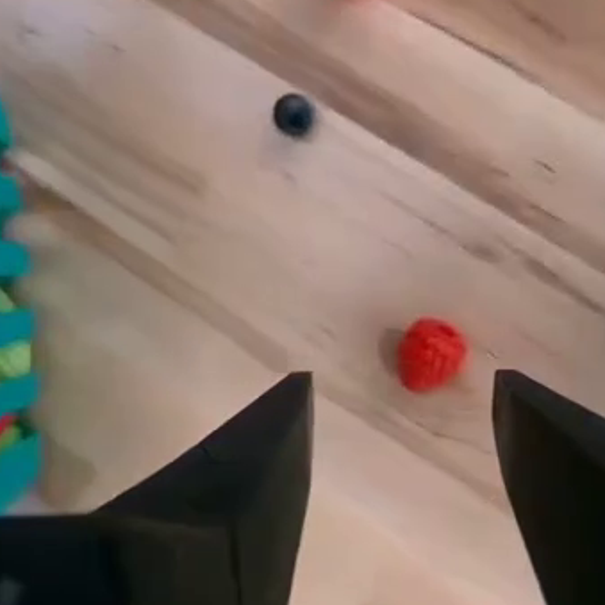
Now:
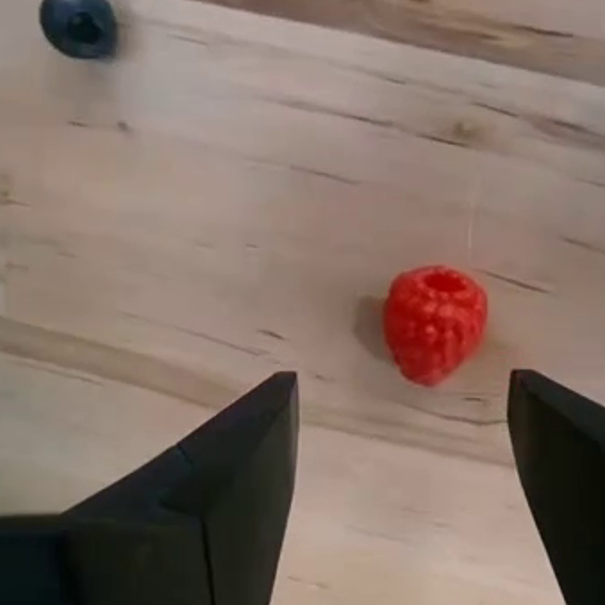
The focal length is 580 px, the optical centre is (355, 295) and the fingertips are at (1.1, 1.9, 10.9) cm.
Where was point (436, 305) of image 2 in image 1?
[438, 340]
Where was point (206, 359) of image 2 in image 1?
[279, 335]
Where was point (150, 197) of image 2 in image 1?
[289, 224]
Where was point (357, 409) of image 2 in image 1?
[367, 402]
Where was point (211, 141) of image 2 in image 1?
[338, 205]
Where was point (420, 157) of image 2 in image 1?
[456, 256]
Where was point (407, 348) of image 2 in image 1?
[413, 362]
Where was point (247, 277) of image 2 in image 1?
[326, 291]
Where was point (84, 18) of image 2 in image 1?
[298, 114]
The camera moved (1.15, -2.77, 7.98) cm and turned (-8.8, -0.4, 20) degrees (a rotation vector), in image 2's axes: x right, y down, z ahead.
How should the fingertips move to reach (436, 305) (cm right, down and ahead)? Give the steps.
Same point in image 1: (438, 340)
Lens distortion: small
With the camera's turn undone = (438, 340) rotated by (8.8, 0.4, -20) degrees = (437, 221)
Parallax in y = 221 - 305 = -84 px
Pixels from centre = 221 - 295 = -74 px
Depth = (focal length * move down - pixels from centre * move ahead) / parallax = (580 * (-2.77) - (-74) * 7.98) / (-84) = (-1606.6 - (-590.52)) / (-84) = -1016.08 / (-84) = 12.1 cm
Right of the camera = (x - centre x) * depth / focal length = (436 - 355) * 12.1 / 580 = 1.7 cm
Down from the camera = (y - centre y) * depth / focal length = (305 - 295) * 12.1 / 580 = 0.2 cm
Offset = (right, down, depth) - fingertips = (1.7, 0.2, 12.1) - (1.1, 1.9, 10.9) = (0.6, -1.7, 1.2) cm
Would closing now pinch that exact spot? no
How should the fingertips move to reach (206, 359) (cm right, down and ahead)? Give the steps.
Same point in image 1: (279, 335)
Lens distortion: small
With the camera's turn undone = (279, 335) rotated by (8.8, 0.4, -20) degrees = (286, 270)
Parallax in y = 270 - 359 = -89 px
Pixels from centre = 270 - 295 = -25 px
Depth = (focal length * move down - pixels from centre * move ahead) / parallax = (580 * (-2.77) - (-25) * 7.98) / (-89) = (-1606.6 - (-199.5)) / (-89) = -1407.1 / (-89) = 15.8 cm
Right of the camera = (x - centre x) * depth / focal length = (206 - 355) * 15.8 / 580 = -4.1 cm
Down from the camera = (y - centre y) * depth / focal length = (359 - 295) * 15.8 / 580 = 1.7 cm
Offset = (right, down, depth) - fingertips = (-4.1, 1.7, 15.8) - (1.1, 1.9, 10.9) = (-5.2, -0.2, 4.9) cm
Would closing now pinch that exact spot? no
